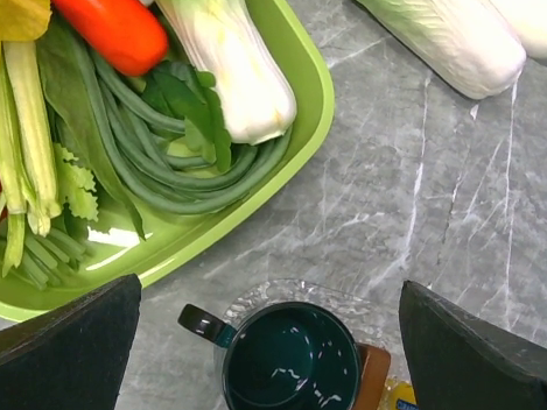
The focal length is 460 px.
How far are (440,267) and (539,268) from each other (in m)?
0.113

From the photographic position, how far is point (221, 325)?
28.6cm

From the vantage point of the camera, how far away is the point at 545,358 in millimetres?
81

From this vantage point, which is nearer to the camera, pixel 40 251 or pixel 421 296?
pixel 421 296

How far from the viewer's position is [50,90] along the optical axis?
0.994 ft

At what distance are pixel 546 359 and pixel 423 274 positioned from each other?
341 mm

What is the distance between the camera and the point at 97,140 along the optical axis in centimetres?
32.0

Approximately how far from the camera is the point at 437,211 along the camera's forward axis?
0.424m

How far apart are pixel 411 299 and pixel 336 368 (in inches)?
7.84

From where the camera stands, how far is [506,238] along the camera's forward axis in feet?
1.433

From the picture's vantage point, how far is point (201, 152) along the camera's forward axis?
35.9 cm

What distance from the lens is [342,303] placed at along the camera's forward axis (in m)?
0.384

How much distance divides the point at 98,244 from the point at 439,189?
30.4 cm

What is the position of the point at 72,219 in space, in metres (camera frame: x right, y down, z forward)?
(-0.147, 0.011, 0.339)

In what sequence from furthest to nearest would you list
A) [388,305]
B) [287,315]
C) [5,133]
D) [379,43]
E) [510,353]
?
1. [379,43]
2. [388,305]
3. [287,315]
4. [5,133]
5. [510,353]

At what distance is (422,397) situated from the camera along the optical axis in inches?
4.61

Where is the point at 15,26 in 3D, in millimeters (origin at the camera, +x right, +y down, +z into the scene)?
(-153, -106, 280)

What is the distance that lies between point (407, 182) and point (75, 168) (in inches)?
11.07

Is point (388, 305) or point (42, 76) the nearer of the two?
point (42, 76)

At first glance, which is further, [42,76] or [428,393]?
[42,76]

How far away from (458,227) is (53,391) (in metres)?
0.400

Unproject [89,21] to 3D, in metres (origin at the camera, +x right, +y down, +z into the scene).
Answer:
(-0.119, -0.118, 0.304)

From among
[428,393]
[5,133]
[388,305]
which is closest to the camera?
[428,393]
